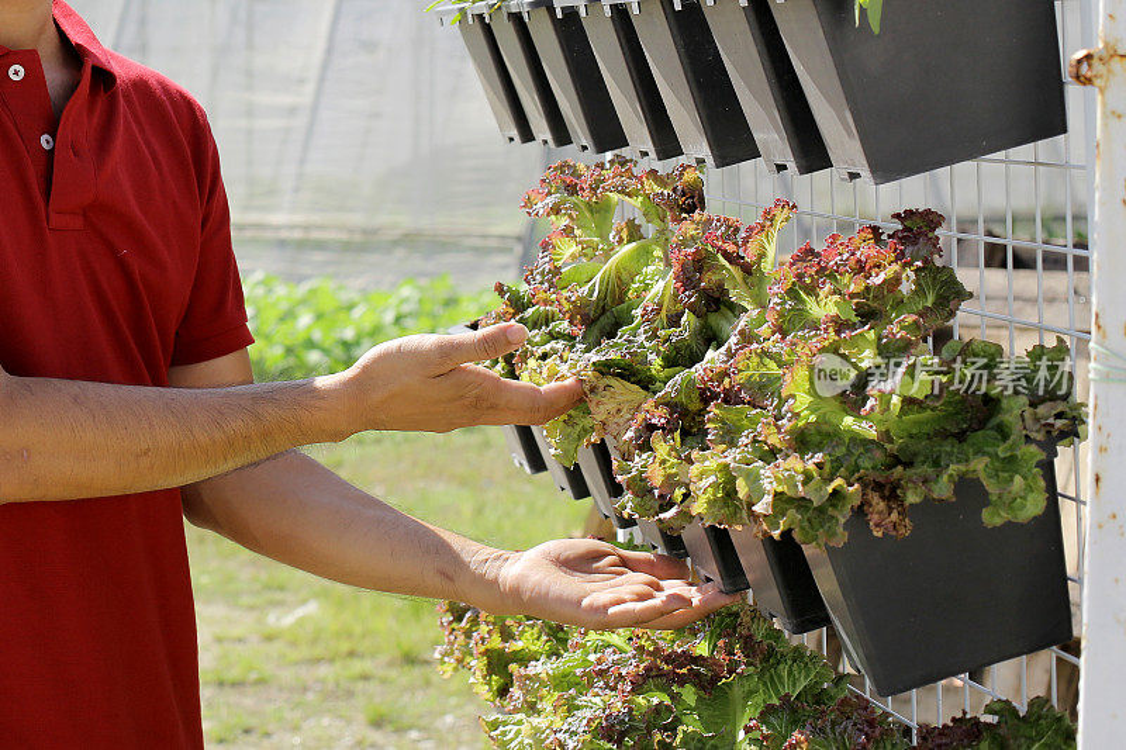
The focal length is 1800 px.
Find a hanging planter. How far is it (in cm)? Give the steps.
Pixel: (946, 590)
Opposite edges: (833, 615), (1064, 564)
Size in pixels = sqrt((1064 - 833)^2 + (615 - 564)^2) = 237 px
Actual size: about 15.0 cm
Depth = focal length * actual size / size in pixels = 1800 * 15.0 / 237 = 113.9 cm
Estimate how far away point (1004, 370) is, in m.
1.122
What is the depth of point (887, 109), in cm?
111.7
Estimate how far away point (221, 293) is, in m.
1.447
